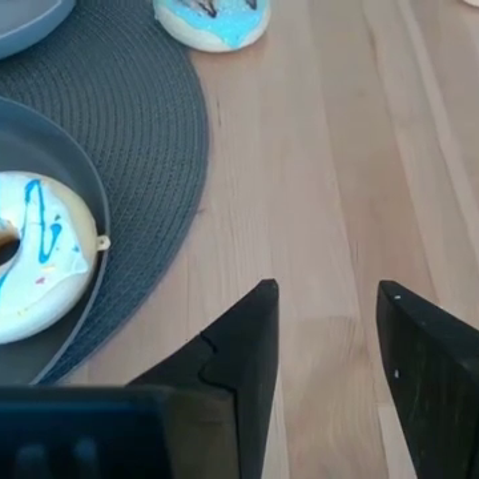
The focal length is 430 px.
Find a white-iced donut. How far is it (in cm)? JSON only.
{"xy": [217, 25], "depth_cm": 28.9}
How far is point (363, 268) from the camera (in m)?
0.249
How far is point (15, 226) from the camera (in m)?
0.193
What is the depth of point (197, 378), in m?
0.061
